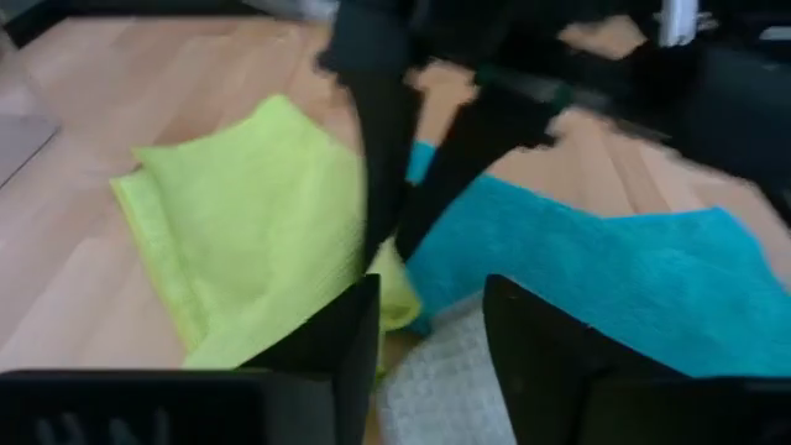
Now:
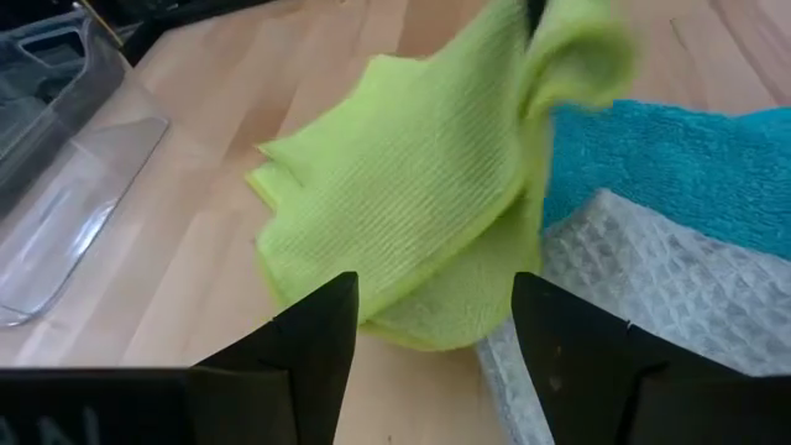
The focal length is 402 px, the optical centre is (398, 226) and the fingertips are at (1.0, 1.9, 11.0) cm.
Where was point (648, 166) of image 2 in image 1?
[541, 252]
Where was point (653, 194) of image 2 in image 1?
[543, 280]
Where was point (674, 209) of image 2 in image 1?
[558, 295]
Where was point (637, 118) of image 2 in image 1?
[535, 208]
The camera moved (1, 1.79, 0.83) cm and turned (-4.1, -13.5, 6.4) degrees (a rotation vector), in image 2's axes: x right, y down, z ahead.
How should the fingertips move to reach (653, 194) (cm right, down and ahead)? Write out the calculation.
Match in image 1: (543, 280)
Lens distortion: small
Corrected for the turn = (543, 280) rotated by (4.1, 13.5, -6.4) degrees = (665, 232)
Shift in y = 232 − 194 = 38 px
Pixels from centre = 232 − 226 = 6 px
Depth = (focal length × move down − pixels from centre × move ahead) / shift = (402 × 1.79 − 6 × 0.83) / 38 = (719.58 − 4.98) / 38 = 714.6 / 38 = 18.8 cm
Right of the camera = (x − centre x) × depth / focal length = (653 − 398) × 18.8 / 402 = 11.9 cm
Down from the camera = (y − centre y) × depth / focal length = (194 − 226) × 18.8 / 402 = -1.5 cm
From the fingertips = (right, down, depth) − fingertips = (11.9, -1.5, 18.8) − (1.0, 1.9, 11.0) = (10.9, -3.4, 7.8) cm
Would closing now pinch that exact spot? no
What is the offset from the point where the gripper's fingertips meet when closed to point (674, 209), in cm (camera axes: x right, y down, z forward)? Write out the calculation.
Match in image 1: (558, 295)
Lens distortion: small
Corrected for the turn = (558, 295) rotated by (4.1, 13.5, -6.4) degrees = (686, 247)
Shift in y = 247 − 209 = 38 px
Pixels from centre = 247 − 226 = 21 px
Depth = (focal length × move down − pixels from centre × move ahead) / shift = (402 × 1.79 − 21 × 0.83) / 38 = (719.58 − 17.43) / 38 = 702.15 / 38 = 18.5 cm
Right of the camera = (x − centre x) × depth / focal length = (674 − 398) × 18.5 / 402 = 12.7 cm
Down from the camera = (y − centre y) × depth / focal length = (209 − 226) × 18.5 / 402 = -0.8 cm
From the fingertips = (right, down, depth) − fingertips = (12.7, -0.8, 18.5) − (1.0, 1.9, 11.0) = (11.7, -2.7, 7.5) cm
Would closing now pinch that exact spot? no
